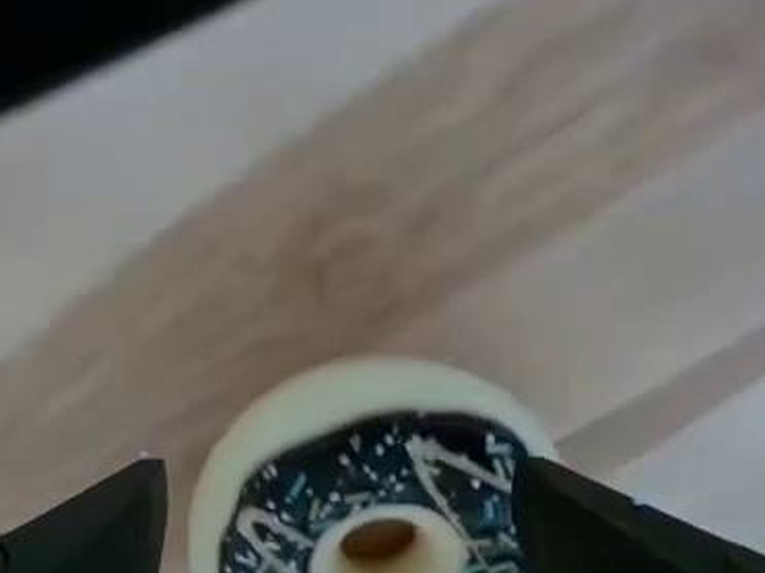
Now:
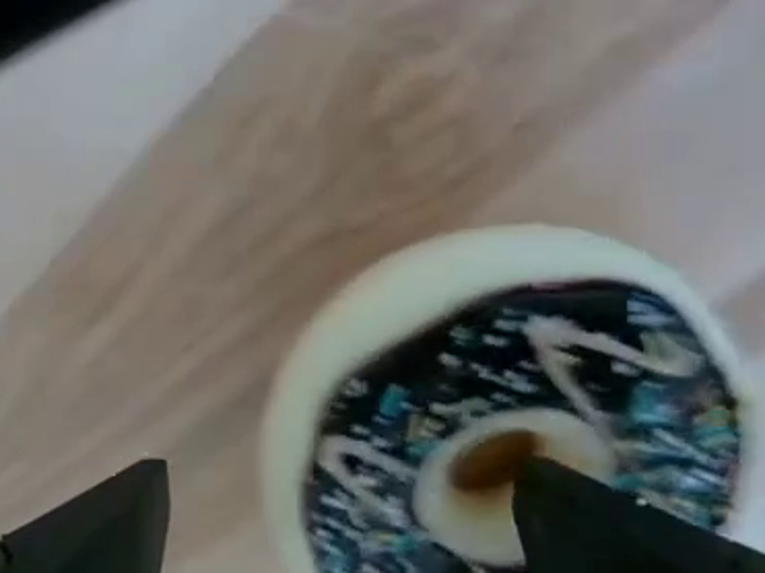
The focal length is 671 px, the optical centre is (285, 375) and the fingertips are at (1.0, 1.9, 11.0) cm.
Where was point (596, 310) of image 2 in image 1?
[461, 437]
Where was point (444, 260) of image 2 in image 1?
[353, 382]
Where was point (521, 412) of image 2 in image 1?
[400, 506]
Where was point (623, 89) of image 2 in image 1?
[505, 264]
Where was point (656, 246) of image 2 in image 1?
[523, 384]
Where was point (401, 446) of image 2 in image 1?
[303, 522]
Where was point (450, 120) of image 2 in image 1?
[373, 268]
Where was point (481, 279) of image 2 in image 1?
[380, 401]
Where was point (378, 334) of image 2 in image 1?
[289, 434]
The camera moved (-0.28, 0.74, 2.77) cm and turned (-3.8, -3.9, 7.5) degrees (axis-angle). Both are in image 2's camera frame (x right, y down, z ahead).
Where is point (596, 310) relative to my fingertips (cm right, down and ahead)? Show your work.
In image 1: (461, 437)
Lens distortion: small
Corrected for the turn = (461, 437) rotated by (3.8, 3.9, -7.5) degrees = (514, 366)
Shift in x = 514 - 596 = -82 px
Pixels from centre = 514 - 285 = 229 px
Depth = (focal length * move right - pixels from centre * move ahead) / shift = (671 * (-0.28) - 229 * 2.77) / (-82) = (-187.88 - 634.33) / (-82) = -822.21 / (-82) = 10.0 cm
Right of the camera = (x - centre x) * depth / focal length = (596 - 285) * 10.0 / 671 = 4.6 cm
Down from the camera = (y - centre y) * depth / focal length = (310 - 375) * 10.0 / 671 = -1.0 cm
Offset = (right, down, depth) - fingertips = (4.6, -1.0, 10.0) - (1.0, 1.9, 11.0) = (3.6, -2.9, -1.0) cm
Between the fingers? no
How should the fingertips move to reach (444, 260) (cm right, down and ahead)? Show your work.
In image 1: (353, 382)
Lens distortion: small
Corrected for the turn = (353, 382) rotated by (3.8, 3.9, -7.5) degrees = (397, 325)
Shift in y = 325 - 260 = 65 px
Pixels from centre = 325 - 375 = -50 px
Depth = (focal length * move down - pixels from centre * move ahead) / shift = (671 * 0.74 - (-50) * 2.77) / 65 = (496.54 - (-138.5)) / 65 = 635.04 / 65 = 9.8 cm
Right of the camera = (x - centre x) * depth / focal length = (444 - 285) * 9.8 / 671 = 2.3 cm
Down from the camera = (y - centre y) * depth / focal length = (260 - 375) * 9.8 / 671 = -1.7 cm
Offset = (right, down, depth) - fingertips = (2.3, -1.7, 9.8) - (1.0, 1.9, 11.0) = (1.3, -3.6, -1.2) cm
Between the fingers? no
